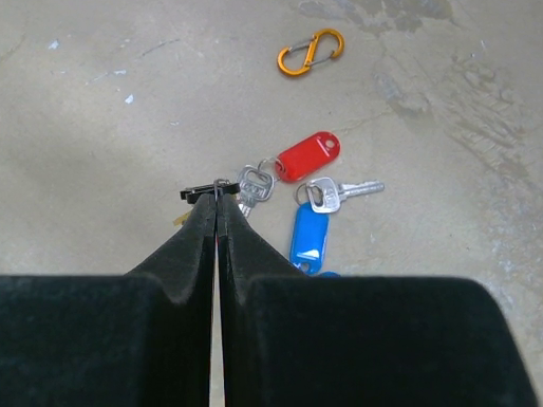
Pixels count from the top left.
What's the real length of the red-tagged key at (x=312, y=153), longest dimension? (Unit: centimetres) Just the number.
4.9
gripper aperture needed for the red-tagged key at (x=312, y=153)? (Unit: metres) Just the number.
0.022
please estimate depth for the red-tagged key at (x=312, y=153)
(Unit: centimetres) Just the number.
28.4
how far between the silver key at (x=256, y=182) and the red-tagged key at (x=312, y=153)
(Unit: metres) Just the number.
0.043
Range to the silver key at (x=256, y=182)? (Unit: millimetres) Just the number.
283
